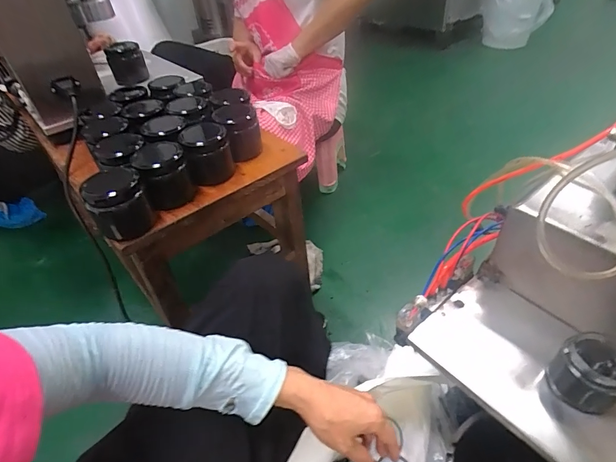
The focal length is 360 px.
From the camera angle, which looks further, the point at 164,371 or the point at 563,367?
the point at 563,367

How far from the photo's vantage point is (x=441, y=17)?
195.8cm

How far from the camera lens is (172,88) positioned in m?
0.617

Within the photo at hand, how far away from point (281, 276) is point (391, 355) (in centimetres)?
40.1

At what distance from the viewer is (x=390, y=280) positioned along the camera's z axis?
3.174 ft

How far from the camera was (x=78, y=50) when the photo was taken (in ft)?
1.933

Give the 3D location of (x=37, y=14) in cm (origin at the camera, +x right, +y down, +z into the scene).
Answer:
(-40.3, -32.2, 54.2)

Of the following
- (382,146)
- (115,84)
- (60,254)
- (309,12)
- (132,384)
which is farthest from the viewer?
(382,146)

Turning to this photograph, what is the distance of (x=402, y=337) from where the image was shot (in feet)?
1.642

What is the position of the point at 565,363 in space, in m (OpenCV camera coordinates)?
(0.294, 0.151, 0.416)

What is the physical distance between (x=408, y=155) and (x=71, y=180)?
115.9 cm

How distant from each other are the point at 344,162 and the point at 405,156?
251mm

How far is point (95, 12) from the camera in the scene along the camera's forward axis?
2.331ft

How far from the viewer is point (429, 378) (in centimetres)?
58.2

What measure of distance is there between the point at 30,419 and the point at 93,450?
7.80 inches

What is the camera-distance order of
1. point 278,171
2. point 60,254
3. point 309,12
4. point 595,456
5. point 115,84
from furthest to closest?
1. point 60,254
2. point 309,12
3. point 115,84
4. point 278,171
5. point 595,456

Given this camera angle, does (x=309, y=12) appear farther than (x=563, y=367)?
Yes

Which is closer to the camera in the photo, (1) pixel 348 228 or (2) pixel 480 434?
(2) pixel 480 434

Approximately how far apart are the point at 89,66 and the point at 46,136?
13.8 centimetres

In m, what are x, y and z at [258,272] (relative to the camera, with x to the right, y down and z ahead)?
(-0.059, 0.050, 0.434)

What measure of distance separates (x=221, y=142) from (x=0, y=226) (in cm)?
101.6

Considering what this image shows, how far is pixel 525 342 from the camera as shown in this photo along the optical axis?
48.5 cm

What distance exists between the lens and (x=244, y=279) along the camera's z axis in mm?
436
